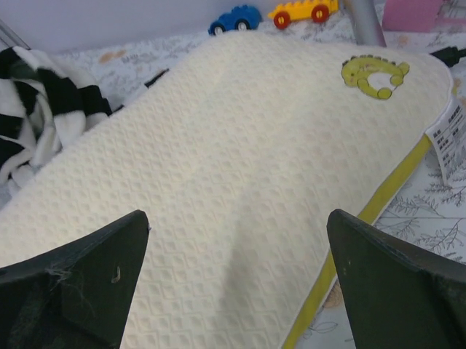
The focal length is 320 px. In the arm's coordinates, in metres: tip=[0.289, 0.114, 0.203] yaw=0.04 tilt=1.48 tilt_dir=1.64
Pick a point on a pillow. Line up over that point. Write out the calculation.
Pillow: at (232, 190)
Spot straight below the gripper: (291, 285)
Offset right in the image ≈ -0.043 m
Offset up in the image ≈ 0.087 m
Image right, in the arm's axes = (cos(yaw), sin(yaw)) = (cos(0.04), sin(0.04)) = (0.999, 0.040)
Image up, in the arm's axes = (-sin(yaw), cos(yaw)) = (-0.040, 0.999)
Move = offset right · image right + offset up · image up = -0.043 · (0.999, 0.040) + 0.087 · (-0.040, 0.999) = (-0.046, 0.085) m
New position = tip + move = (0.289, 0.114) + (-0.046, 0.085) = (0.243, 0.199) m
Distance to move = √((-0.046)² + 0.085²) = 0.097 m
Lined up before moving (within 0.02 m)? 0.097 ≥ 0.02, so no
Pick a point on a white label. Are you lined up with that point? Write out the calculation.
White label: at (453, 138)
Spot straight below the gripper: (291, 285)
Offset right in the image ≈ 0.166 m
Offset up in the image ≈ 0.134 m
Image right, in the arm's axes = (cos(yaw), sin(yaw)) = (cos(0.04), sin(0.04)) = (0.999, 0.040)
Image up, in the arm's axes = (-sin(yaw), cos(yaw)) = (-0.040, 0.999)
Move = offset right · image right + offset up · image up = 0.166 · (0.999, 0.040) + 0.134 · (-0.040, 0.999) = (0.160, 0.141) m
New position = tip + move = (0.289, 0.114) + (0.160, 0.141) = (0.449, 0.255) m
Distance to move = √(0.160² + 0.141²) = 0.213 m
Lined up (within 0.02 m)? 0.213 ≥ 0.02, so no
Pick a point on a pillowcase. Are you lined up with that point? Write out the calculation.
Pillowcase: at (36, 123)
Spot straight below the gripper: (291, 285)
Offset right in the image ≈ -0.341 m
Offset up in the image ≈ 0.253 m
Image right, in the arm's axes = (cos(yaw), sin(yaw)) = (cos(0.04), sin(0.04)) = (0.999, 0.040)
Image up, in the arm's axes = (-sin(yaw), cos(yaw)) = (-0.040, 0.999)
Move = offset right · image right + offset up · image up = -0.341 · (0.999, 0.040) + 0.253 · (-0.040, 0.999) = (-0.351, 0.239) m
New position = tip + move = (0.289, 0.114) + (-0.351, 0.239) = (-0.062, 0.353) m
Distance to move = √((-0.351)² + 0.239²) = 0.425 m
Lined up (within 0.02 m)? 0.425 ≥ 0.02, so no
